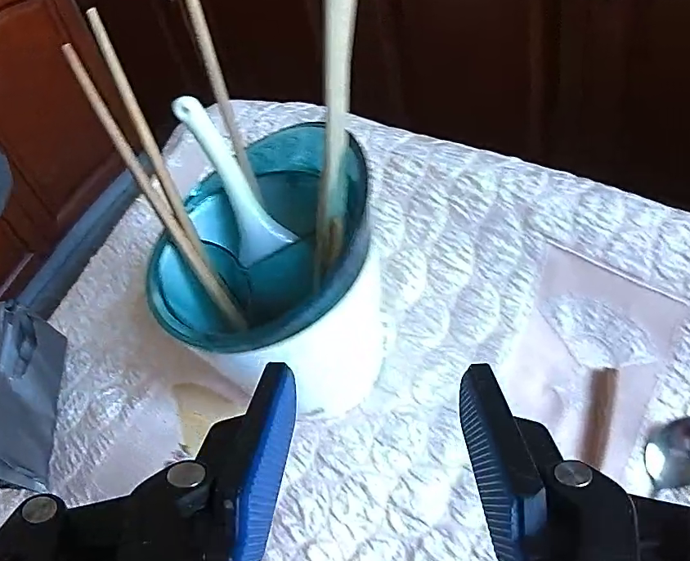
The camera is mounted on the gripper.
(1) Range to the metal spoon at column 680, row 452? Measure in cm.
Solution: 22 centimeters, roughly.
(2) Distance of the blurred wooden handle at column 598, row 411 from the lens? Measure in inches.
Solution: The camera is 10 inches from the blurred wooden handle at column 598, row 411.
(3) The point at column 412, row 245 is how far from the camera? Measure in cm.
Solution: Somewhere near 35 centimeters.
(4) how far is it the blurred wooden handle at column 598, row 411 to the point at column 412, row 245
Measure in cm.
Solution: The distance is about 17 centimeters.
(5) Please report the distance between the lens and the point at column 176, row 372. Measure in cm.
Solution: Around 34 centimeters.
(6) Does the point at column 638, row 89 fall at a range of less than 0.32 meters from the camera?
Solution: No
